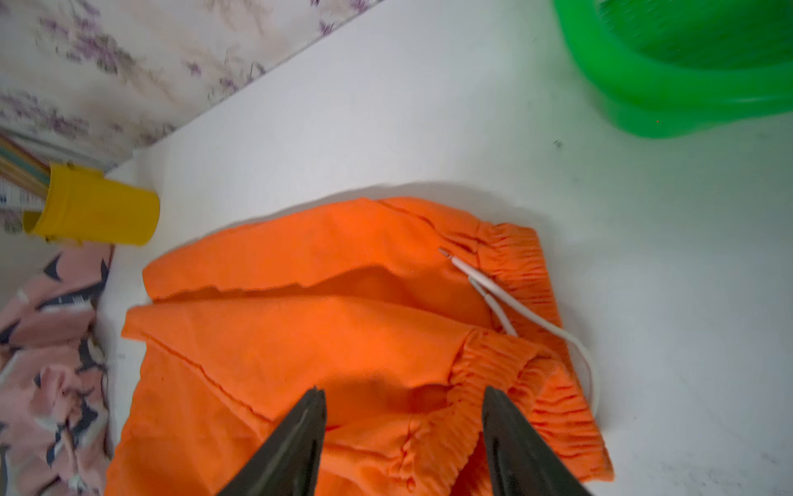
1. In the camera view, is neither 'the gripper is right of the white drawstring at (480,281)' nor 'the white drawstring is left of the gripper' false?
no
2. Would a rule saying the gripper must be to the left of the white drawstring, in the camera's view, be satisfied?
yes
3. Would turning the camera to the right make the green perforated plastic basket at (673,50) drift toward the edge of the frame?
no
